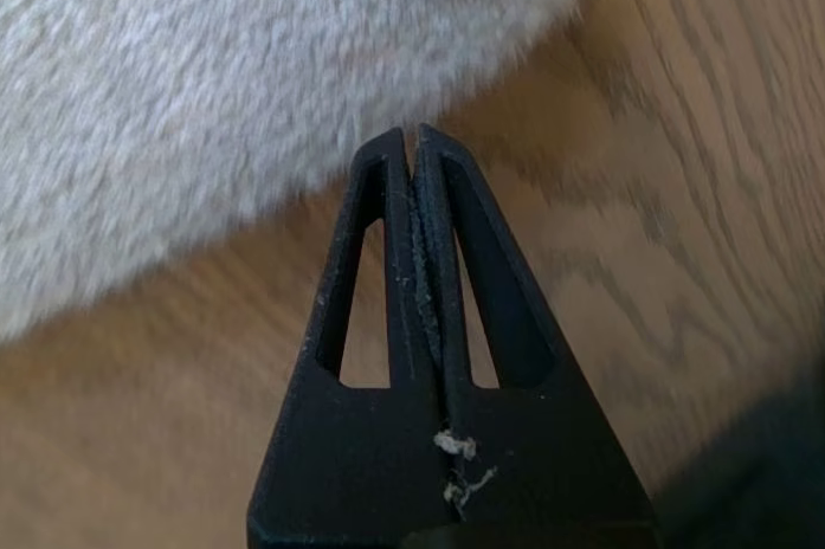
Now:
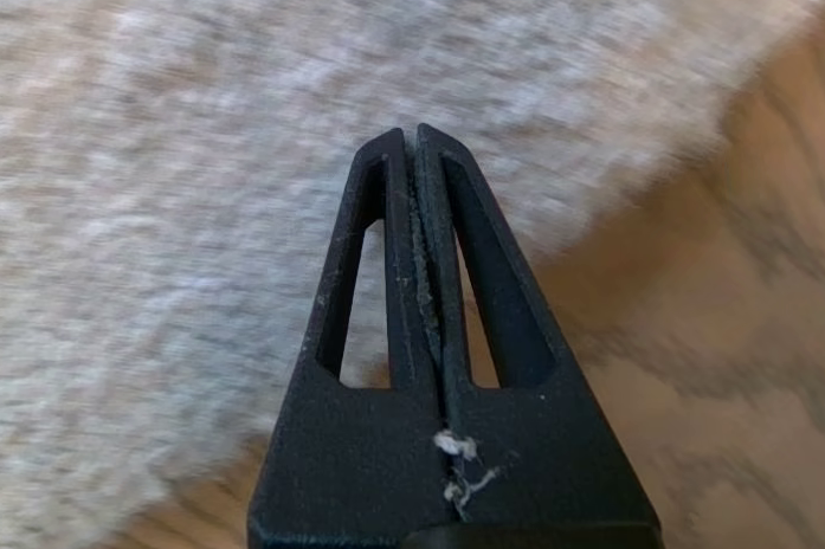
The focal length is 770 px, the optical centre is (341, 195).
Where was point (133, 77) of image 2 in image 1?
out of view
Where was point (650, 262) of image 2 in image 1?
[526, 91]
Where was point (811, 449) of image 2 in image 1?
[645, 255]
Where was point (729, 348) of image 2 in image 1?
[584, 166]
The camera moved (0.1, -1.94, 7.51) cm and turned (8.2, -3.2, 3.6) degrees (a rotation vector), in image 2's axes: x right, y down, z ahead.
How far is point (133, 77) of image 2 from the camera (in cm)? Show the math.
Match in image 1: out of view, so can't triangulate
Estimated depth: about 11.7 cm
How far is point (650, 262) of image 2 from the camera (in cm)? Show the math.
Match in image 1: (526, 91)
Lens distortion: small
Without the rotation = (526, 91) rotated by (-8.2, 3.2, -3.6) degrees = (567, 188)
Parallax in x = 567 - 650 = -83 px
Pixels from centre = 567 - 341 = 226 px
Depth = (focal length * move right - pixels from centre * move ahead) / parallax = (770 * 0.1 - 226 * 7.51) / (-83) = (77 - 1697.26) / (-83) = -1620.26 / (-83) = 19.5 cm
